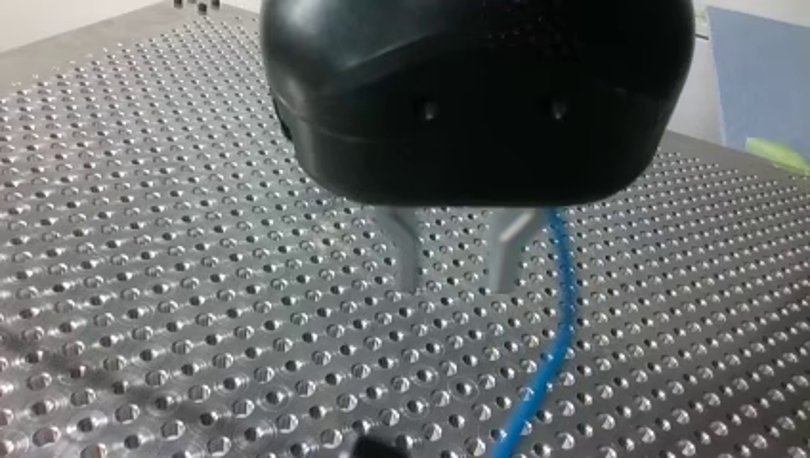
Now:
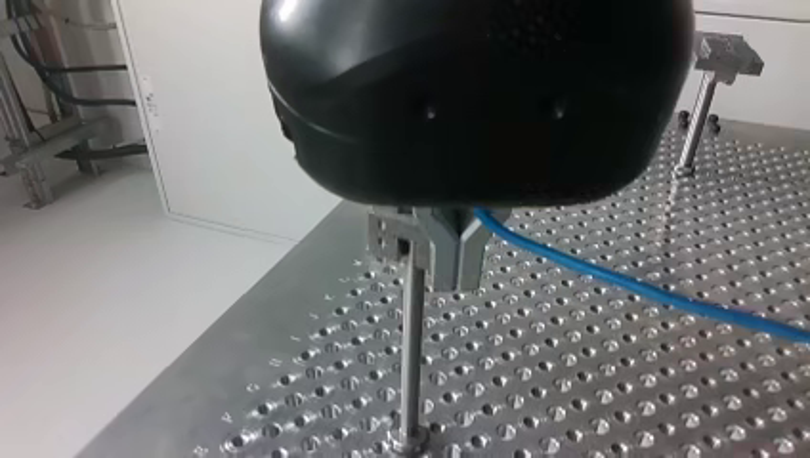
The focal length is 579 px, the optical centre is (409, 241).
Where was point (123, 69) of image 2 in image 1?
out of view
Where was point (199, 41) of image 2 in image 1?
out of view
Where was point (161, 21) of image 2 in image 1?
out of view
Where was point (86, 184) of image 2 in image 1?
out of view
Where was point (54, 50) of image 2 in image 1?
out of view
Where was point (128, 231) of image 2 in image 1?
out of view
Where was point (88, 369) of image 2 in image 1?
out of view
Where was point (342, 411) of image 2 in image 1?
out of view
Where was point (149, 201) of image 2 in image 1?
out of view
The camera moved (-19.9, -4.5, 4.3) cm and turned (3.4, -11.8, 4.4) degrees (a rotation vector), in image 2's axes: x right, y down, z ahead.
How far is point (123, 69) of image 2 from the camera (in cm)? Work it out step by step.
In image 1: out of view, so can't triangulate
Depth ≈ 178.4 cm
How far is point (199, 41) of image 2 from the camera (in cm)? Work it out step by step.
In image 1: out of view, so can't triangulate
Depth ≈ 138.0 cm
